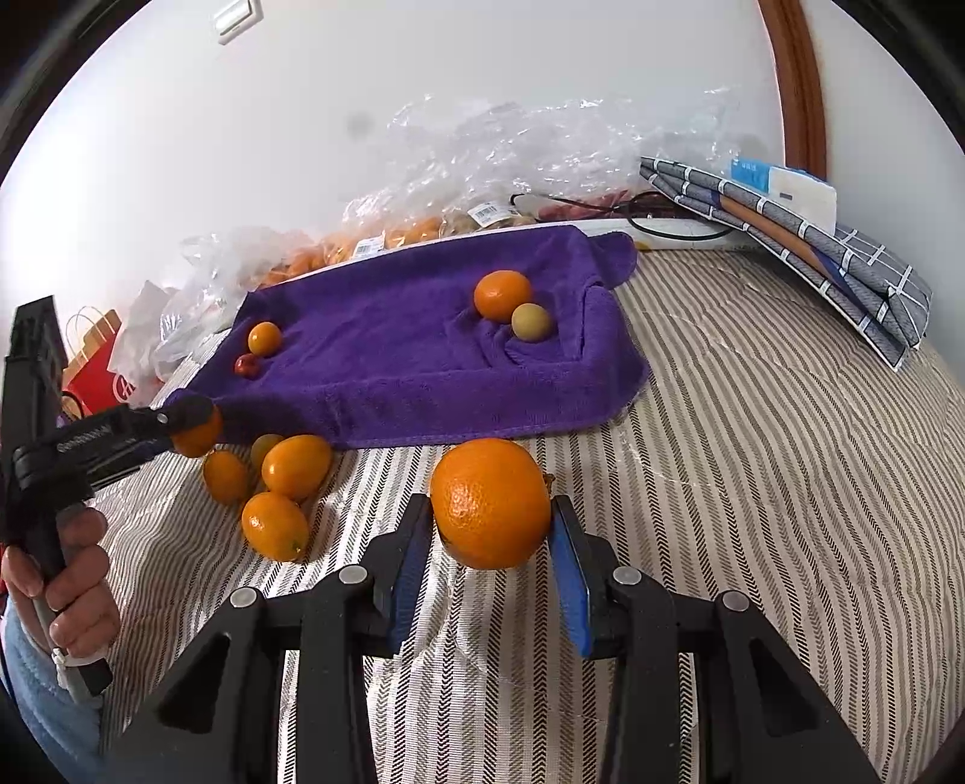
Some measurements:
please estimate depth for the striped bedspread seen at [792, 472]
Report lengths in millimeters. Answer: 126 mm.
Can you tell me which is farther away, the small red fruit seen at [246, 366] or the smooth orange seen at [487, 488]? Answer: The small red fruit.
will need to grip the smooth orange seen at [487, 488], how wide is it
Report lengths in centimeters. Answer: 3.5 cm.
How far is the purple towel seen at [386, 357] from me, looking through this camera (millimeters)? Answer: 252 mm.
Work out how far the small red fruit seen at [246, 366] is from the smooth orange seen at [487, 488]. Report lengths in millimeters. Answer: 280 mm.
